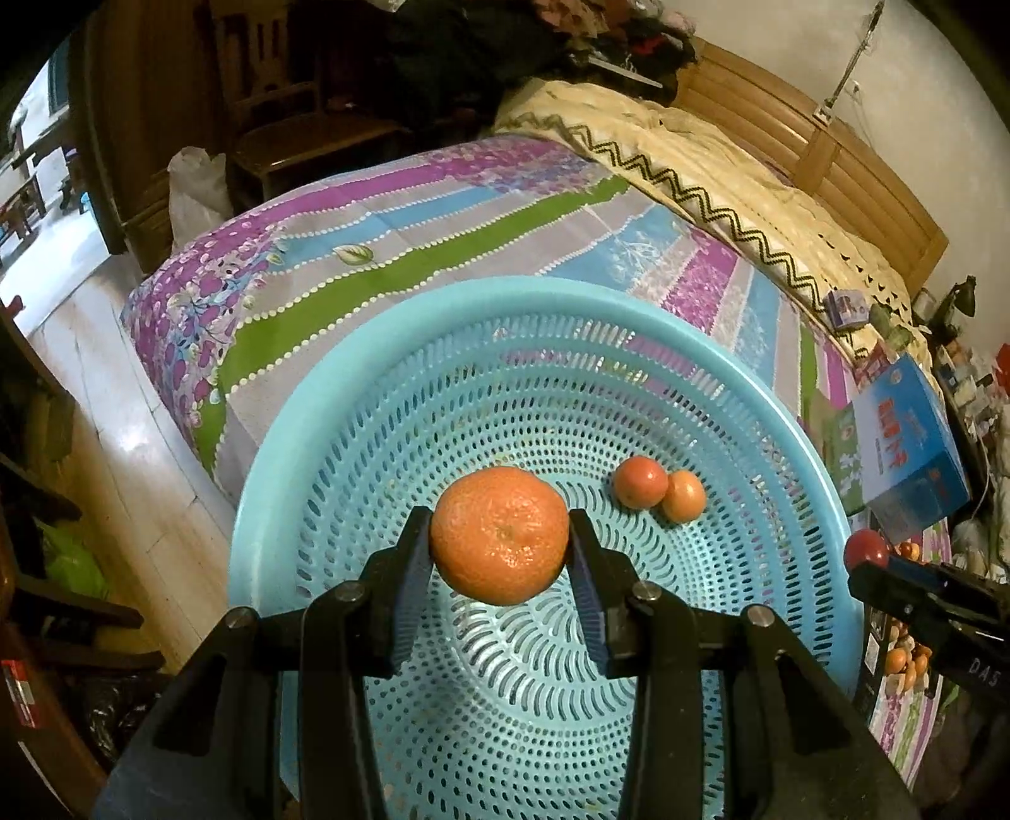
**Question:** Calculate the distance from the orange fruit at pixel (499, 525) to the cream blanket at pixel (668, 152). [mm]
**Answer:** Best guess: 912 mm.

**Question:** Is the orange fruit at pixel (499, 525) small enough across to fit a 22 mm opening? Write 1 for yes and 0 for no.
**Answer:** 0

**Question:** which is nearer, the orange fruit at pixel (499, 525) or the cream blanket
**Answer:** The orange fruit, it seems.

